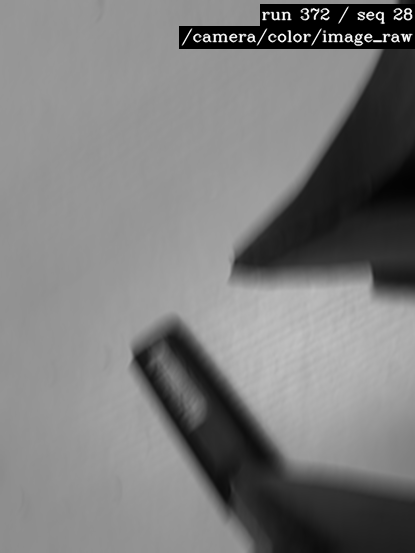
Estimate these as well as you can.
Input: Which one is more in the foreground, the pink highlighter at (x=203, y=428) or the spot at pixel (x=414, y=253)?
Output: the spot at pixel (x=414, y=253)
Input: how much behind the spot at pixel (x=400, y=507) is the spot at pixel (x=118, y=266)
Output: 7.9 inches
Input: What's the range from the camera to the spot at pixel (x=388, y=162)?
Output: 3.1 inches
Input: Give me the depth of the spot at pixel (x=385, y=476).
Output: 10.8 inches
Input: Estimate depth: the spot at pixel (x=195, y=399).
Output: 11.2 inches
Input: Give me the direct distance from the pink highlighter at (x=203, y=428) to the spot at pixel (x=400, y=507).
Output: 6.6 inches
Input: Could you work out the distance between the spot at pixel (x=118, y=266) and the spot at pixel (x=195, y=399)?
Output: 2.7 inches
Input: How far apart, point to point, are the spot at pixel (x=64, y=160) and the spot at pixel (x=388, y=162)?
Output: 10.8 inches
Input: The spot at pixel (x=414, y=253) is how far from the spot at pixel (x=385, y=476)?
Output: 7.0 inches
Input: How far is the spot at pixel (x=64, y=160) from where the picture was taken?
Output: 13.2 inches
